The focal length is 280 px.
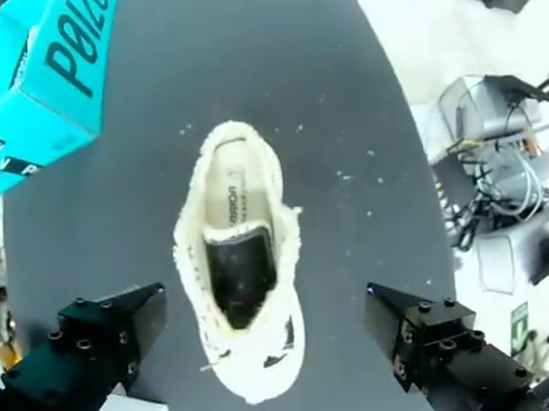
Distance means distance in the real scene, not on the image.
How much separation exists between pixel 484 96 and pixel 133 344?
1083mm

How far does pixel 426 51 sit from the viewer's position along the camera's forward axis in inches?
42.09

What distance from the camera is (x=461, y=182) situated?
0.868m

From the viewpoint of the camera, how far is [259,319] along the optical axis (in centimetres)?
18.9

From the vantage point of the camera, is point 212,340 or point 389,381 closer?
point 212,340

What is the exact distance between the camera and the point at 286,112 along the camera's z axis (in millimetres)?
294

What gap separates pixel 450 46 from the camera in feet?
3.490

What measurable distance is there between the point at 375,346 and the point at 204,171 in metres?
0.249

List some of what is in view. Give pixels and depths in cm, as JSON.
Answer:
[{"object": "shoe", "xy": [237, 251], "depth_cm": 20.5}]

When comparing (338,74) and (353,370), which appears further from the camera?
(338,74)

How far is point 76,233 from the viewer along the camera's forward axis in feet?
0.979

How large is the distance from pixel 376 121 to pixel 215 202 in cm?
19.5

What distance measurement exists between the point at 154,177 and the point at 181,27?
23.1cm

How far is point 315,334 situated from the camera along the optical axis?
260mm

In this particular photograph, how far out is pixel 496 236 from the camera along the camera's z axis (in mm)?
720

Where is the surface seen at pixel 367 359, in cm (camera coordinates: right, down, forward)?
(10.1, 16.6, 25.0)

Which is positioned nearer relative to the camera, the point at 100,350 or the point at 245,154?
the point at 100,350

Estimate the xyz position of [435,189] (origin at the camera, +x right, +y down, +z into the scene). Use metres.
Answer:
(0.179, -0.016, 0.270)
